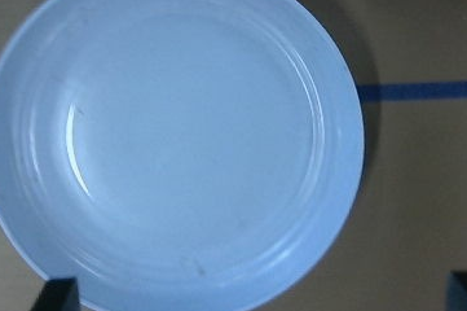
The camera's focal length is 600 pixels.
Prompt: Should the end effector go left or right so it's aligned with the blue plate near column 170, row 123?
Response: left

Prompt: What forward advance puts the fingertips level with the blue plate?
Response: 6.9 in

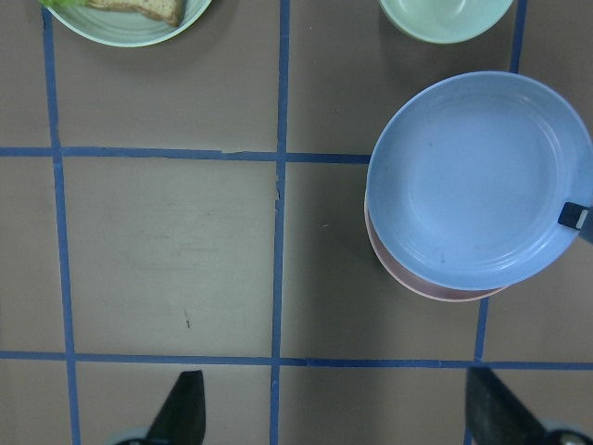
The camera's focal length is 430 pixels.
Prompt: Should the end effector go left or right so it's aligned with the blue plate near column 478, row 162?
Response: right

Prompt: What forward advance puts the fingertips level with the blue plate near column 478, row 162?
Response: 10.5 in

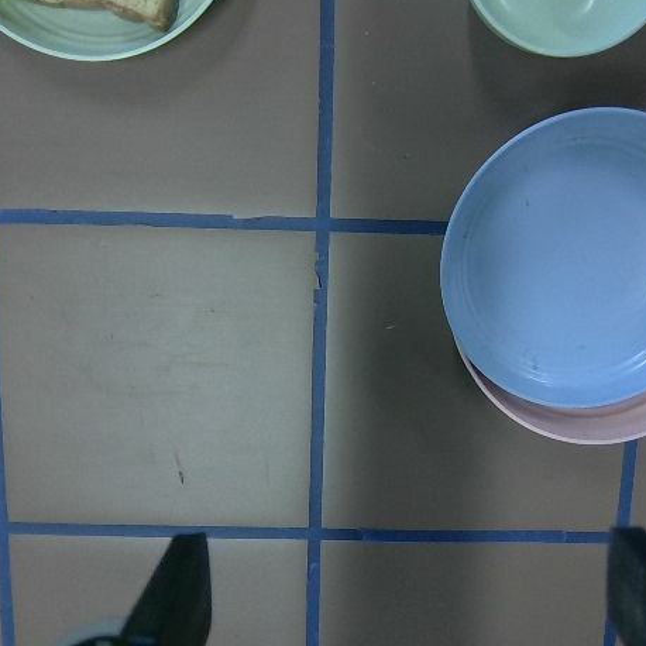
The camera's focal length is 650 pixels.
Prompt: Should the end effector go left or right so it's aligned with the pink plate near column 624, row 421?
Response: right

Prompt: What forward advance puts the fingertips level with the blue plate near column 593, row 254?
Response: 12.7 in

